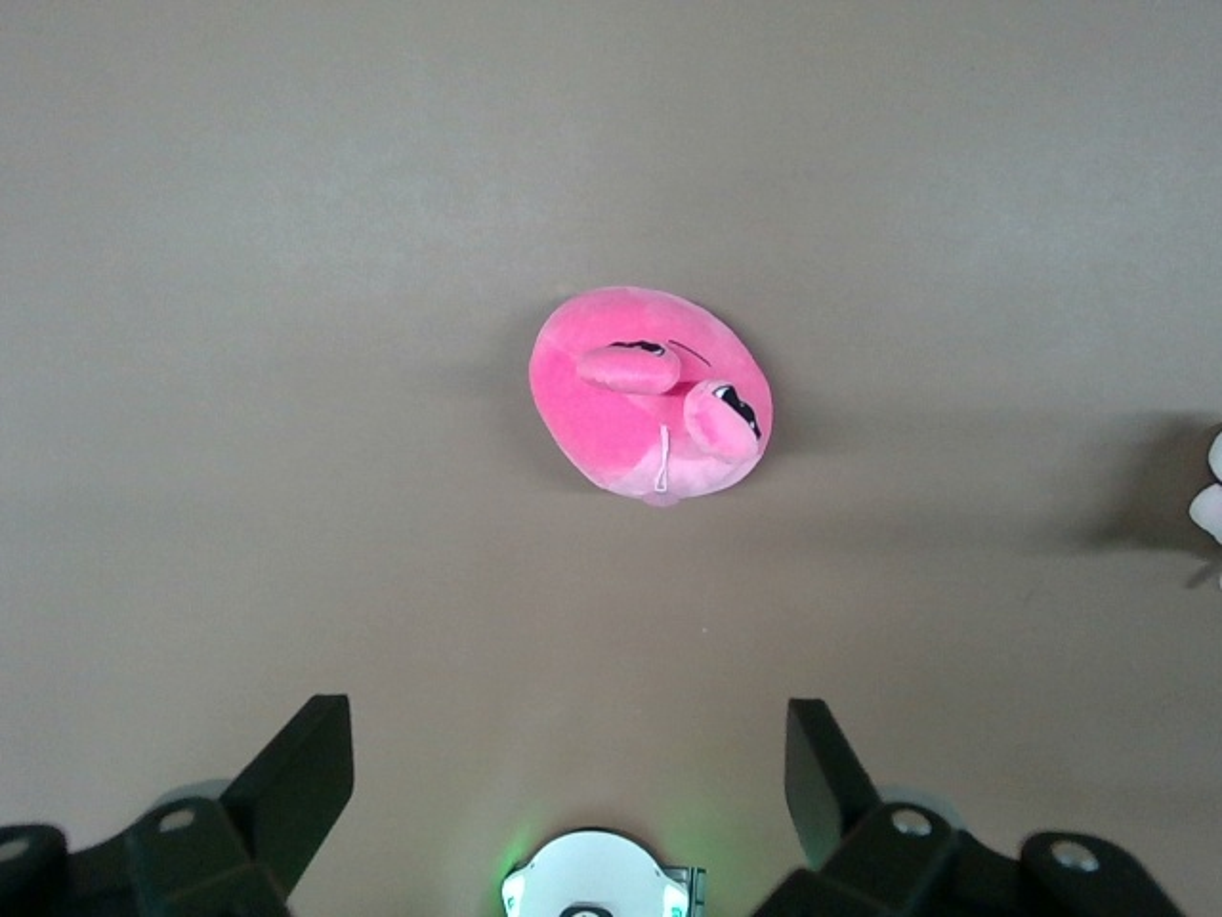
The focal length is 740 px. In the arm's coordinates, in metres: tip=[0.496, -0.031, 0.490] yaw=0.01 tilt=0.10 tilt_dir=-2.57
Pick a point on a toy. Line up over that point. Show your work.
Toy: pixel (652, 396)
Spot straight below the gripper: (647, 482)
Gap right in the picture ≈ 0.006 m
Gap up in the picture ≈ 0.062 m
Picture right, in the arm's axes = (cos(yaw), sin(yaw)) = (cos(0.01), sin(0.01)) = (1.000, 0.010)
Picture up, in the arm's axes = (-sin(yaw), cos(yaw)) = (-0.010, 1.000)
Move = gap right × picture right + gap up × picture up = 0.006 × (1.000, 0.010) + 0.062 × (-0.010, 1.000) = (0.005, 0.062) m
Target = tip + move = (0.496, -0.031) + (0.005, 0.062) = (0.501, 0.031) m
Distance to move = √(0.005² + 0.062²) = 0.062 m
Lined up already (within 0.02 m)? 0.062 ≥ 0.02, so no
